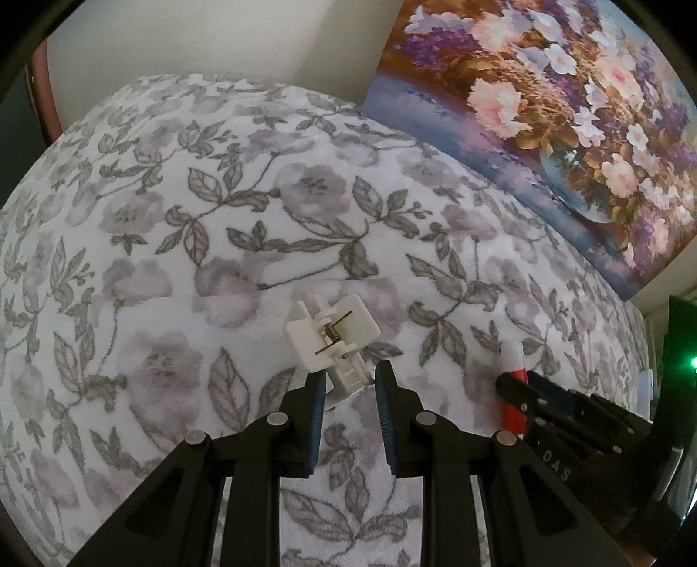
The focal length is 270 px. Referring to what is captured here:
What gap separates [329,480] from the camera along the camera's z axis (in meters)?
0.138

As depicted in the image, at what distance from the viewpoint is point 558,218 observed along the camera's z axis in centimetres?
29.0

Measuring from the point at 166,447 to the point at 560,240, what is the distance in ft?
1.640

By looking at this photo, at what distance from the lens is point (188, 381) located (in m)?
0.140

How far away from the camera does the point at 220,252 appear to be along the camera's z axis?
177 mm

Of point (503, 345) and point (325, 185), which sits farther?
point (325, 185)

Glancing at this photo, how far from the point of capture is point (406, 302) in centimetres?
19.2

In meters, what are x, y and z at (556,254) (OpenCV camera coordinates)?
(0.284, -0.062, 0.278)

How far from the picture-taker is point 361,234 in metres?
0.210

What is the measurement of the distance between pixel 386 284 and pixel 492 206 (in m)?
0.197

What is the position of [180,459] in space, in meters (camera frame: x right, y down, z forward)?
(-0.044, 0.042, 0.051)

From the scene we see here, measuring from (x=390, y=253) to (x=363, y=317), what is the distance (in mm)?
112

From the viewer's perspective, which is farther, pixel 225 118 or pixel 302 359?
pixel 225 118

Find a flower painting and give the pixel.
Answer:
(562, 117)

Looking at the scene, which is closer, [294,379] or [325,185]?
[294,379]

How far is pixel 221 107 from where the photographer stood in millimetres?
247

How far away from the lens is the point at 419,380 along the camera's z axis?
17.5 cm

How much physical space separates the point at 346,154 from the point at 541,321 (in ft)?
0.871

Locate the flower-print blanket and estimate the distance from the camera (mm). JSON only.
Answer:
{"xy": [183, 244], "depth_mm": 172}
